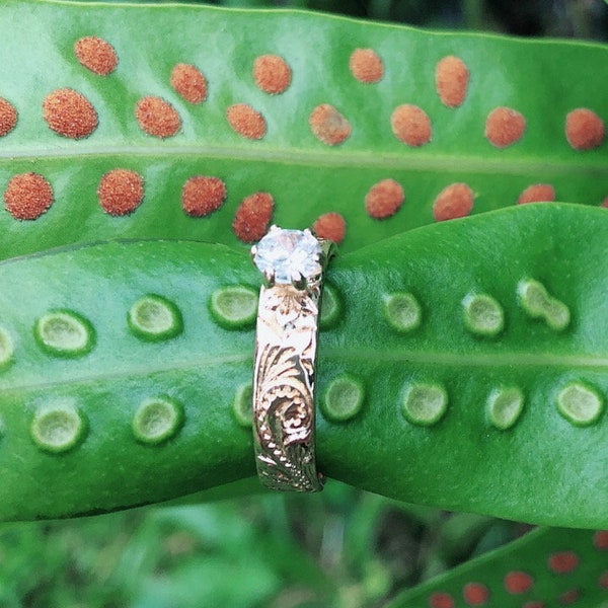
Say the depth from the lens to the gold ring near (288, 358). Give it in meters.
0.098
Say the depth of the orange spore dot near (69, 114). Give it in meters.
0.116
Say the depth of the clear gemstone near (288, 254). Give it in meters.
0.099
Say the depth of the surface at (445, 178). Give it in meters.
0.131
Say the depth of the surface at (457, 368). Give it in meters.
0.107
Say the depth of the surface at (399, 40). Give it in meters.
0.128
